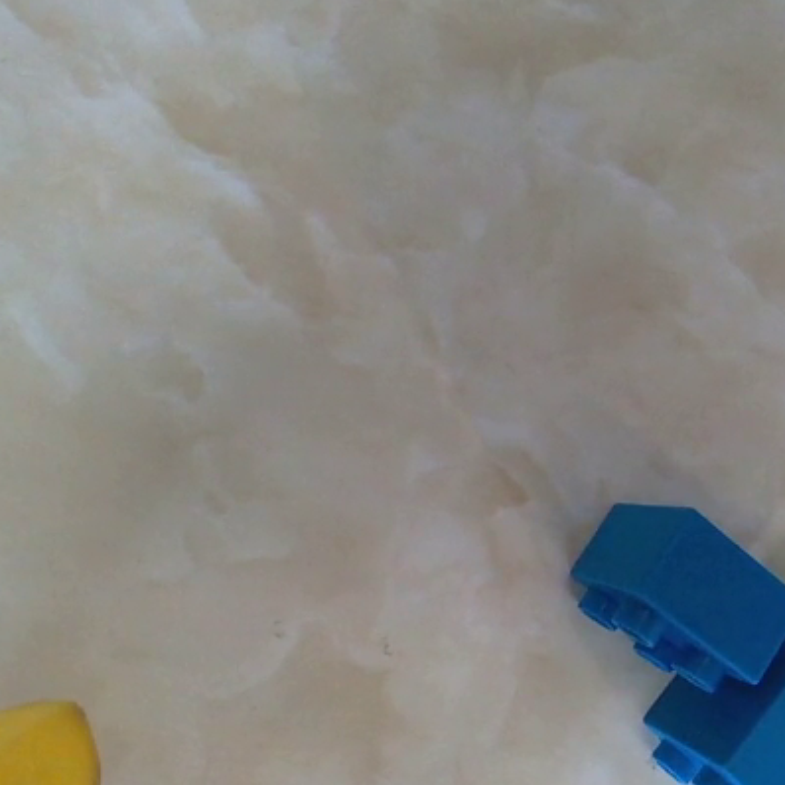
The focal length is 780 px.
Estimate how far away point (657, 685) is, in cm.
17.4
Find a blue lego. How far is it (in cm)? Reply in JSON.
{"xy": [659, 574], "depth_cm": 14.0}
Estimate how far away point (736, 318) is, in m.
0.182
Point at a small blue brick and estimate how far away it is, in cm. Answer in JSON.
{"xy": [774, 752], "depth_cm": 14.5}
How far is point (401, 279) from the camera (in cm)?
16.0
